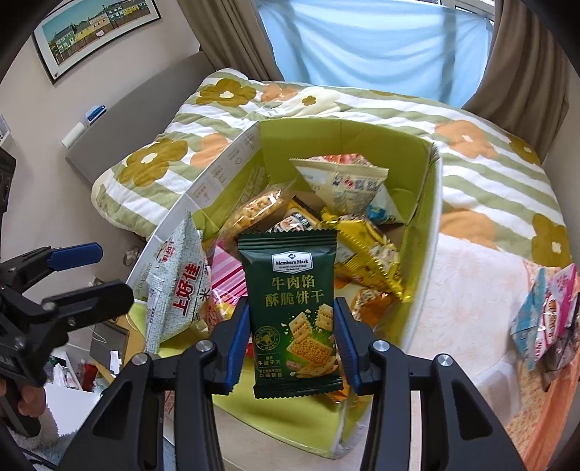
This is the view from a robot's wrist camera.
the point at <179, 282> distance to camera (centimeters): 14.5
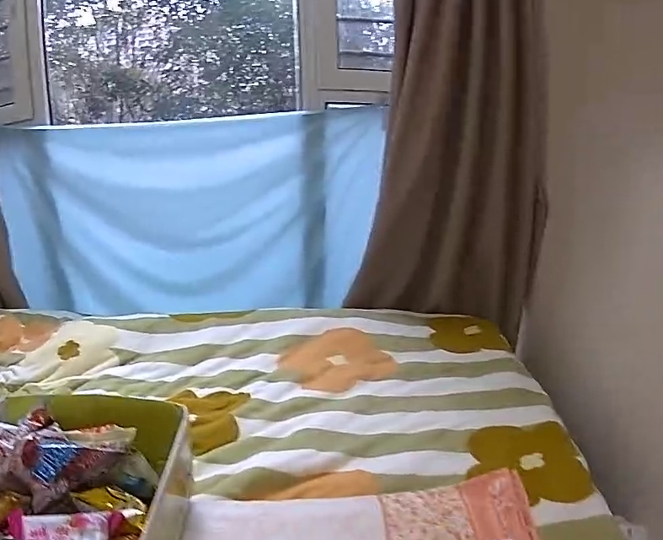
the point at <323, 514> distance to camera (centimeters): 50.5
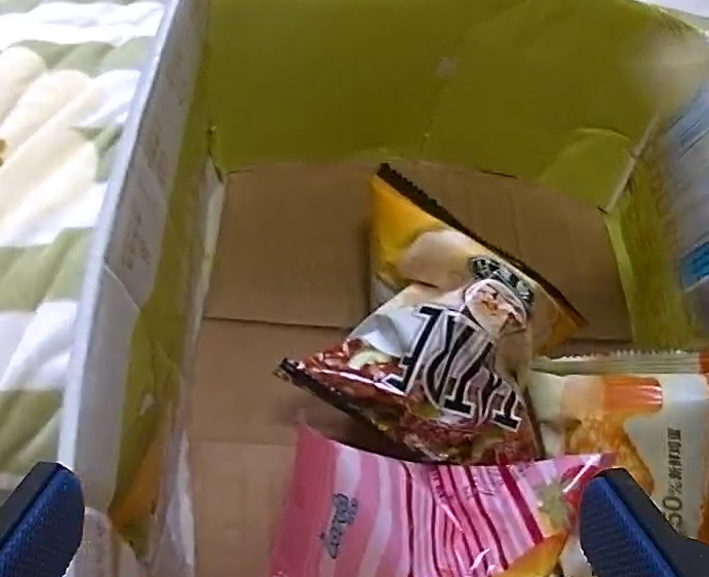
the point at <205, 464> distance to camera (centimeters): 23.9
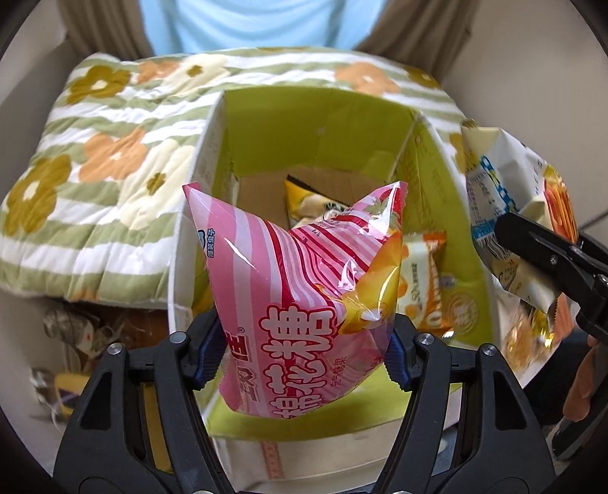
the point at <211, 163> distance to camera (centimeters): 19.0
